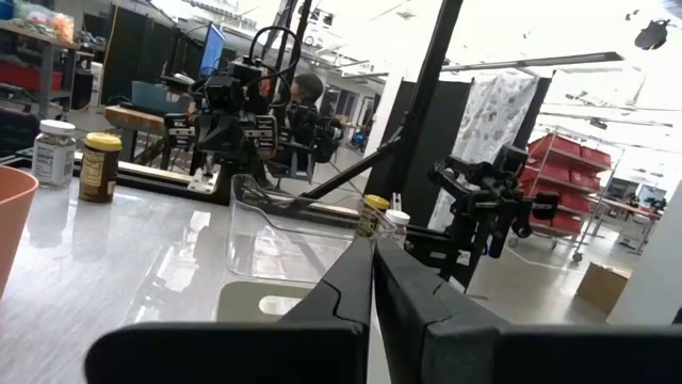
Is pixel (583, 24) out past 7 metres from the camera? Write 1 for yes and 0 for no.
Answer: 0
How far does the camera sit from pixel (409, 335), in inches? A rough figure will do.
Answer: Pixel (409, 335) sits about 3 inches away.
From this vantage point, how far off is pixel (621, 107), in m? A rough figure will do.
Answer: I'd say 3.92 metres.
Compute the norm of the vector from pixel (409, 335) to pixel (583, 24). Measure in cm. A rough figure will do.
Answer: About 469 centimetres.
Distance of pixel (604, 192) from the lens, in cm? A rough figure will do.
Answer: It's about 401 centimetres away.
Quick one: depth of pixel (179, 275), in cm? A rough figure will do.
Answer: It's roughly 44 centimetres from the lens.
